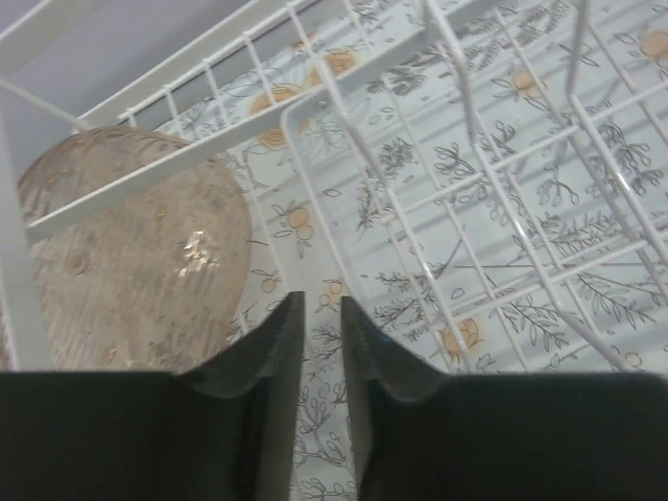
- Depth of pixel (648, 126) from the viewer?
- 18.8 centimeters
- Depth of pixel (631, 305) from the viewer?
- 18.1 centimeters
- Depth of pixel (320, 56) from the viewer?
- 24.4 centimeters
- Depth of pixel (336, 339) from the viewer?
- 21.9 centimeters
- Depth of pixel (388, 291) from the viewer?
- 21.4 centimeters
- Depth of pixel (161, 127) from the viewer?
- 27.4 centimeters
